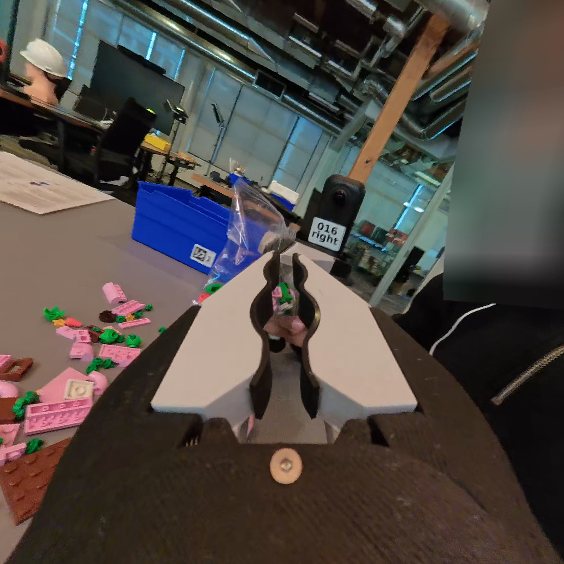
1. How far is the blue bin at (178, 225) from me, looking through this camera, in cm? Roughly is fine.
About 48 centimeters.
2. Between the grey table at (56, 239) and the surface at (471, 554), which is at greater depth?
The grey table at (56, 239).
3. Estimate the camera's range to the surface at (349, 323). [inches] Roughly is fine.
About 3 inches.
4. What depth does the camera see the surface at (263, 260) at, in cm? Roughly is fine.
About 12 centimeters.
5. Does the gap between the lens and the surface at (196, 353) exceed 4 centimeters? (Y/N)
Y.
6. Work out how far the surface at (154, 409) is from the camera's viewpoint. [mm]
About 65 millimeters.
